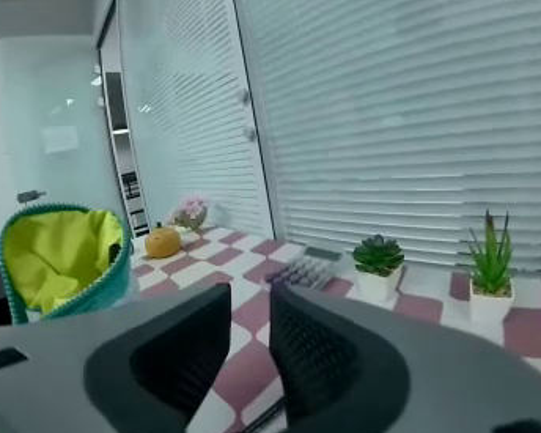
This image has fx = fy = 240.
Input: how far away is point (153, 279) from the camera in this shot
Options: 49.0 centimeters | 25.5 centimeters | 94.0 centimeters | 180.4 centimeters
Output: 49.0 centimeters
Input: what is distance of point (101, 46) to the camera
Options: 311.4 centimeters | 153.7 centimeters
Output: 153.7 centimeters
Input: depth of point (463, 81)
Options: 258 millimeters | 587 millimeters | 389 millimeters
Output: 258 millimeters
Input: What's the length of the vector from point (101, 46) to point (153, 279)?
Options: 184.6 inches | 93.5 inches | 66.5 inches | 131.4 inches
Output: 93.5 inches
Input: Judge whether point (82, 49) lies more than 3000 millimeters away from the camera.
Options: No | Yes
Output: No
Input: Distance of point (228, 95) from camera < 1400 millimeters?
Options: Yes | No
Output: Yes
